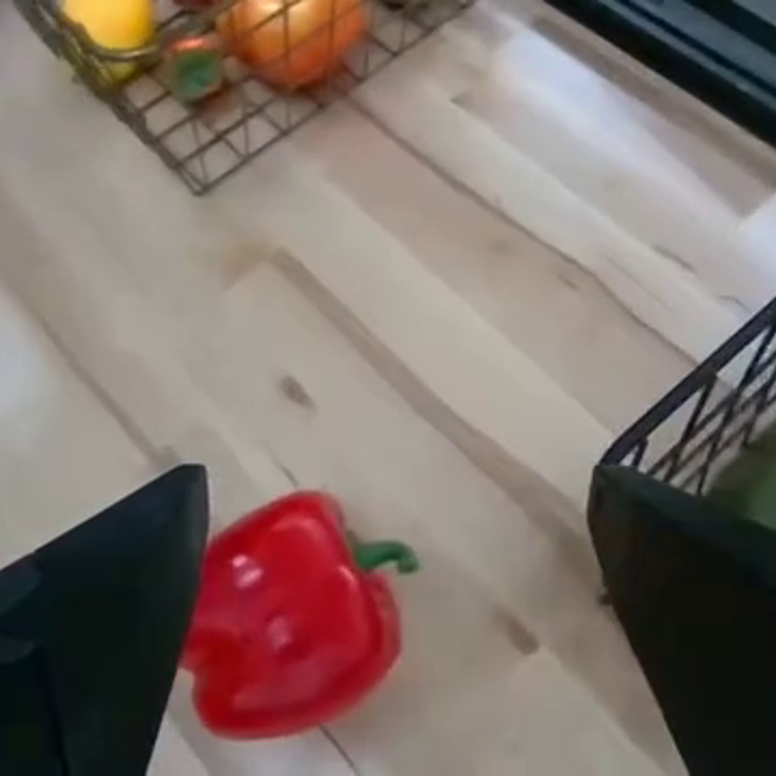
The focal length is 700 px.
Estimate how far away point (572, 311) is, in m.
0.34
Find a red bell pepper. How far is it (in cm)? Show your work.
Position in the image: (294, 643)
Edge pixels: (272, 737), (325, 494)
Span in pixels = sqrt((325 - 272)^2 + (737 - 494)^2) = 249 px
True span ≈ 8.1 cm
Depth = focal length * true span / span in pixels = 700 * 8.1 / 249 = 22.8 cm
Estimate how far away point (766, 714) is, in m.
0.07
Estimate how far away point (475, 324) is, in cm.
34.1
